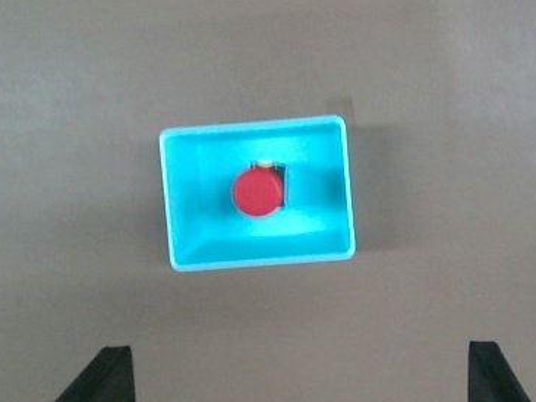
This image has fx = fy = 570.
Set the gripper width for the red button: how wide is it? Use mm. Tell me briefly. Maybe 38 mm.
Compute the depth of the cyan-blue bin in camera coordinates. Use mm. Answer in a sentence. It's roughly 507 mm from the lens.
